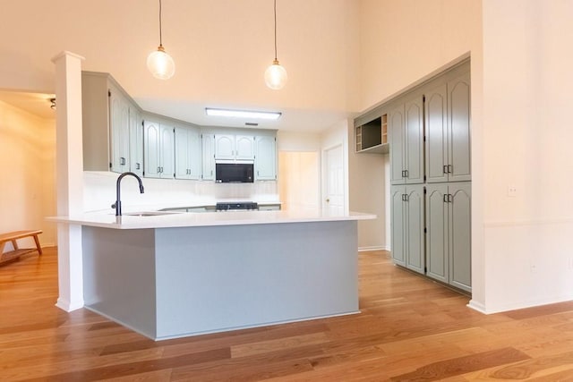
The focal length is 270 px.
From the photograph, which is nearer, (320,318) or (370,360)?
(370,360)

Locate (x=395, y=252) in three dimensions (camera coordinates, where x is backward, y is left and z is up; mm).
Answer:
(-3910, -1553, -882)

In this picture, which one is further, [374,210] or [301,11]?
[374,210]

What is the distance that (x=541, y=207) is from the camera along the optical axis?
256 centimetres

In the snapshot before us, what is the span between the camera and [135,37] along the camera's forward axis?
11.8 ft

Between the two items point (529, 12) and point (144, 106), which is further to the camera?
point (144, 106)

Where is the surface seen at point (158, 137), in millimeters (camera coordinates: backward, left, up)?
(-4457, 2091, 874)

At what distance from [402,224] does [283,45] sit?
3.13 metres

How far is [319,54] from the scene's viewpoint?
422 centimetres

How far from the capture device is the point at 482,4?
2.37 meters

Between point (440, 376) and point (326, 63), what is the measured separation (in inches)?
160

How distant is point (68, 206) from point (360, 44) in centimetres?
447

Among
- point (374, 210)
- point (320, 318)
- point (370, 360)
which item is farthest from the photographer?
point (374, 210)

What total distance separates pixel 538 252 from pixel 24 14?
610 cm

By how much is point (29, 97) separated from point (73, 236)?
10.2ft

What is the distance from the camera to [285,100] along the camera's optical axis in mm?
4121

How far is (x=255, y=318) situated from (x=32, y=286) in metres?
2.91

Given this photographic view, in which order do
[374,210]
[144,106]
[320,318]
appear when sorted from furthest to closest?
[374,210] > [144,106] > [320,318]

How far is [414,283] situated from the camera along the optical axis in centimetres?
321

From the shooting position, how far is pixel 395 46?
3.58m

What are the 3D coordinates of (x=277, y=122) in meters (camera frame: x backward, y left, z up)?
(-5.05, 0.16, 1.27)

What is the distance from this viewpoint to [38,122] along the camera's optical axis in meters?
5.28

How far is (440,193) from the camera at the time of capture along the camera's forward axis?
3.07 metres
